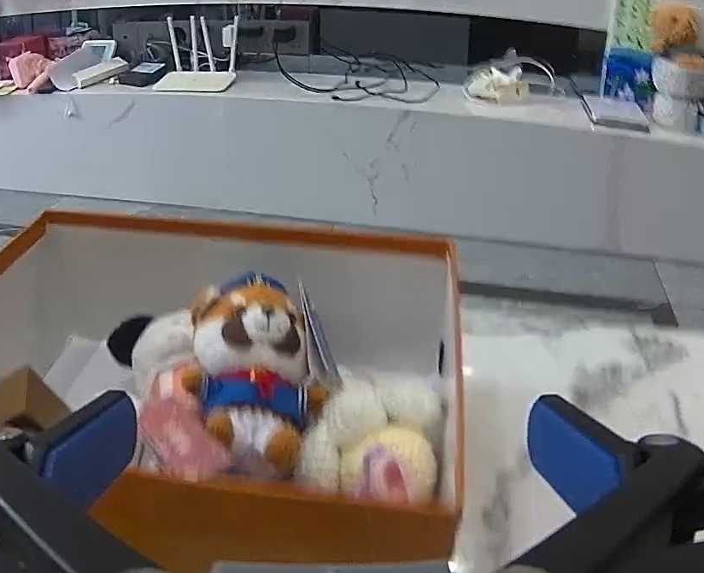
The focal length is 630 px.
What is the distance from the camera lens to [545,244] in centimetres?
147.6

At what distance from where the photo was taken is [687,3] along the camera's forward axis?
1.329 metres

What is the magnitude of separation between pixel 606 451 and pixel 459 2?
1554mm

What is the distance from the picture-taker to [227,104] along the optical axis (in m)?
1.445

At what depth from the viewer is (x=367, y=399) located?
1.107ft

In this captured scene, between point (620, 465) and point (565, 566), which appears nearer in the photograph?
point (565, 566)

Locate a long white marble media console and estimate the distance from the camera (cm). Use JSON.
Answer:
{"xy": [346, 150], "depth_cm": 145.2}

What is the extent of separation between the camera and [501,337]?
0.511 metres

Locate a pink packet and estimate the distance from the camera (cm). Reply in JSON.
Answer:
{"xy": [184, 437], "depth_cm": 26.0}

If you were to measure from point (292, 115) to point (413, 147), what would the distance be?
0.287 metres

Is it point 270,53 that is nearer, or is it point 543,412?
point 543,412

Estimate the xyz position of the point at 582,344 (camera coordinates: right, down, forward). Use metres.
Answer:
(0.188, 0.049, 0.502)

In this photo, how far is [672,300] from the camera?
1.293 metres

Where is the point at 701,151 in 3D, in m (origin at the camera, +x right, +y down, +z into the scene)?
(0.797, -0.294, 1.284)

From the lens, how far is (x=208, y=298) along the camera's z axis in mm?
355

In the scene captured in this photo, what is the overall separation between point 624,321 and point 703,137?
1.671ft

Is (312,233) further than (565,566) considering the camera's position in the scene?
Yes

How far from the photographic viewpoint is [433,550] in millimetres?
237

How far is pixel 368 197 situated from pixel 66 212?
3.666 feet
